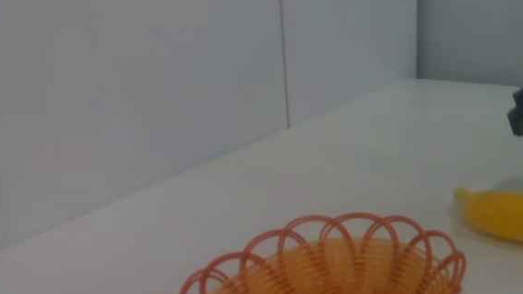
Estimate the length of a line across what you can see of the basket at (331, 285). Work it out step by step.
True size ≈ 14.3 cm
Opposite edges: (186, 280), (462, 280)
Size in pixels = 462 - 186 = 276 px
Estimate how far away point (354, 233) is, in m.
0.440
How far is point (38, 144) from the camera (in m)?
0.463
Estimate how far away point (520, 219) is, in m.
0.399
